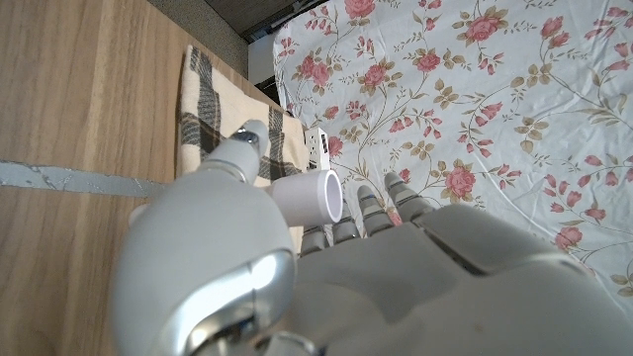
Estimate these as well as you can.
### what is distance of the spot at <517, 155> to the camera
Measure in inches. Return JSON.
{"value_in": 17.6}

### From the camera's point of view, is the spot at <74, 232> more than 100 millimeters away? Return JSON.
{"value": true}

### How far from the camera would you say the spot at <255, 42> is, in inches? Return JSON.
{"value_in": 67.0}

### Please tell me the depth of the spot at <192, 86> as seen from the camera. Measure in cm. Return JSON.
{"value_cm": 28.1}

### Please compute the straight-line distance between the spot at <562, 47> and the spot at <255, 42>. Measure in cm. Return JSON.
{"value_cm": 174.5}

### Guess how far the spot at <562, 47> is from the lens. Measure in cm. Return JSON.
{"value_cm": 43.0}

